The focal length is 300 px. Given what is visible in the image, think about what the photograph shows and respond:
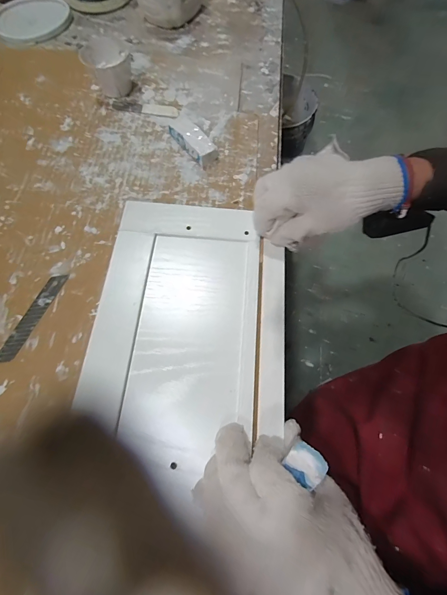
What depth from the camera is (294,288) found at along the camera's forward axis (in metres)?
1.153

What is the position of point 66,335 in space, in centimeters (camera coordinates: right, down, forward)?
(-15.2, 3.6, 30.1)

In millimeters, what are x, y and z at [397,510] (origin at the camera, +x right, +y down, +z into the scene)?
(160, 194, 280)

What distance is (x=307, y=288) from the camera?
1155mm

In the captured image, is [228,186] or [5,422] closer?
[5,422]

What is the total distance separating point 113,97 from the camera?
1.346 feet

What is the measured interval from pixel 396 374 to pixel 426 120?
1.996 meters

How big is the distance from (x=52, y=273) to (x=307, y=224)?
10.57 inches

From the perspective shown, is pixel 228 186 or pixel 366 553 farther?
pixel 228 186

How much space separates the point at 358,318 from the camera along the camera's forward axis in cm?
111.3

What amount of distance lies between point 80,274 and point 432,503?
1.284ft

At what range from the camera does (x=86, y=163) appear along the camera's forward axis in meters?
0.373

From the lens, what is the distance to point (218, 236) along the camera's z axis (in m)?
0.321

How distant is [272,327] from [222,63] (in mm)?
422

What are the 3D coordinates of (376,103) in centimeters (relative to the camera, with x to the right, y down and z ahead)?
(89.0, -113.2, 162.5)

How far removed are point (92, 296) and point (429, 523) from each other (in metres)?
0.368

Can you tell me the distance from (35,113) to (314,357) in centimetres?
100.5

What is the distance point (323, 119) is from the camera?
1.470 meters

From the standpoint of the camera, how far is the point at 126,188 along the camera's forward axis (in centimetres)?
35.8

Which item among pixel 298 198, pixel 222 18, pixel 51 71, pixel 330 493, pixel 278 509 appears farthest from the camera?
pixel 222 18

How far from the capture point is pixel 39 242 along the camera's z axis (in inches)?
13.28

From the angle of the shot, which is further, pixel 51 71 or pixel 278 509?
pixel 51 71

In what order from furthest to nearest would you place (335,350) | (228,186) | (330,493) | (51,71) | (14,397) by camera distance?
(335,350)
(51,71)
(228,186)
(14,397)
(330,493)
